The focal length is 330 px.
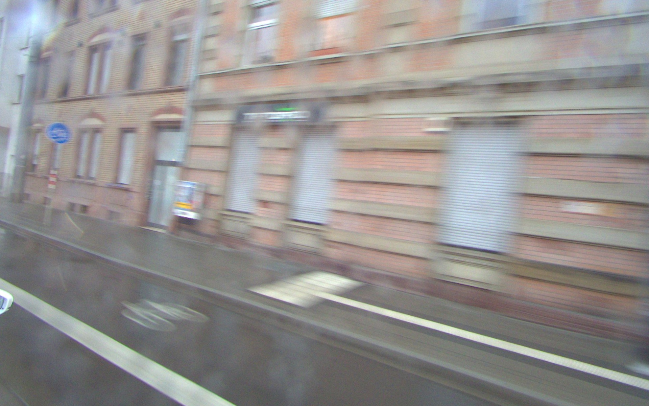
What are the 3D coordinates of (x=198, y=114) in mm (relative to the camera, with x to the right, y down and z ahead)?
(-3883, -2866, 10169)

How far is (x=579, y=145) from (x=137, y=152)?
1236cm

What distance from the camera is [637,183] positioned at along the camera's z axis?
506cm

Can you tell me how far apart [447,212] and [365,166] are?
1.98 m

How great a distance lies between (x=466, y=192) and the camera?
21.2 feet

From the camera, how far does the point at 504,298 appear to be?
19.1 ft

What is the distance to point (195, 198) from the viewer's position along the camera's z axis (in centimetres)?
953

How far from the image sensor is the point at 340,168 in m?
7.66

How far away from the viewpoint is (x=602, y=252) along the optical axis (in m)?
5.23

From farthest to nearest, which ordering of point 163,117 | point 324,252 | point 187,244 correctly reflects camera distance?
1. point 163,117
2. point 187,244
3. point 324,252

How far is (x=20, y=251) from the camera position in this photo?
8758 millimetres

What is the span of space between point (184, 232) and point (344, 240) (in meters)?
5.37

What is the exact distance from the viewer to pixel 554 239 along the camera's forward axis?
5505 mm

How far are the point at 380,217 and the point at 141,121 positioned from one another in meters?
9.45

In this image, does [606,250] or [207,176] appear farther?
[207,176]

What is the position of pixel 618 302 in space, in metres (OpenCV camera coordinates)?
(4.45, 1.32, 5.08)

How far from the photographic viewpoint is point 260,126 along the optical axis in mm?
9066

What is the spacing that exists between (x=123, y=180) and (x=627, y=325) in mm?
14250

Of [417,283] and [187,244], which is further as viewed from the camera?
[187,244]

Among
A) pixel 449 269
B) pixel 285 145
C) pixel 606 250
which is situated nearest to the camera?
pixel 606 250

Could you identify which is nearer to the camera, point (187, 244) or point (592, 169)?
point (592, 169)

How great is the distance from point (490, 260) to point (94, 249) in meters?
8.23

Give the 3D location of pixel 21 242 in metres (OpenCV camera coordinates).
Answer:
(-8.37, 0.79, 9.15)
